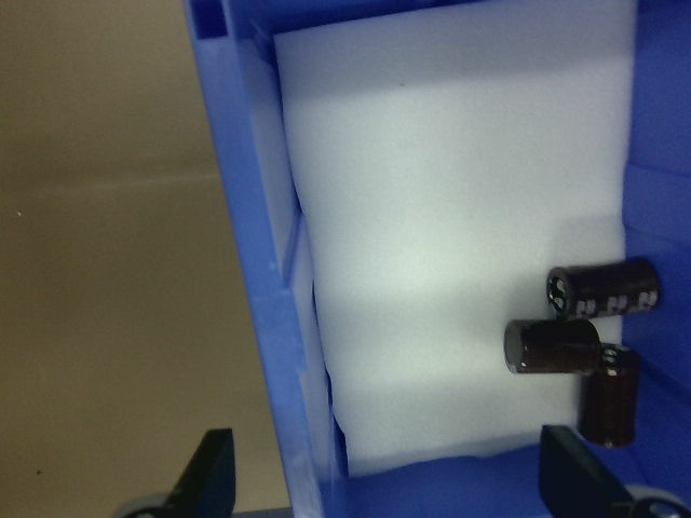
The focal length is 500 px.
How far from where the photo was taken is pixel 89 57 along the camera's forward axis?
267mm

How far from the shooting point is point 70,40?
264 mm

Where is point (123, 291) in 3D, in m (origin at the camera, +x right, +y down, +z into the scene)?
(-0.138, 0.021, 0.303)

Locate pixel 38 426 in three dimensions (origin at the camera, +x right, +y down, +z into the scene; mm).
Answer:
(-201, 109, 320)

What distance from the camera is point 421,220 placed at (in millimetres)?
258

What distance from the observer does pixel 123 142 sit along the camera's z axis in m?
0.280

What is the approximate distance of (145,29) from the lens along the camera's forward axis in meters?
0.263

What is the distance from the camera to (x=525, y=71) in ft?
0.789

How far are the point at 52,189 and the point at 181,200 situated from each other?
0.237ft

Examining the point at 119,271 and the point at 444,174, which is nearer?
the point at 444,174

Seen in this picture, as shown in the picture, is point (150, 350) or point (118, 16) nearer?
point (118, 16)

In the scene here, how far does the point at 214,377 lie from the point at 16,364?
0.121 metres

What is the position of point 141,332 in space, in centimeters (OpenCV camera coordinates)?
(-12.9, 4.7, 31.0)

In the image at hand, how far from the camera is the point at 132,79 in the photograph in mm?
271

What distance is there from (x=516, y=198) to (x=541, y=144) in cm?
2.9

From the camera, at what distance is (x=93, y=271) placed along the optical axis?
29.9cm

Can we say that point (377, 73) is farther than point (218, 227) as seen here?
No

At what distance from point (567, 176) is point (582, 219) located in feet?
0.084

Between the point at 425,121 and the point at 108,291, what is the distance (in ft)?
0.694

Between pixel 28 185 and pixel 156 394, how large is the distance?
14.7cm

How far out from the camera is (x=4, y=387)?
1.020 ft
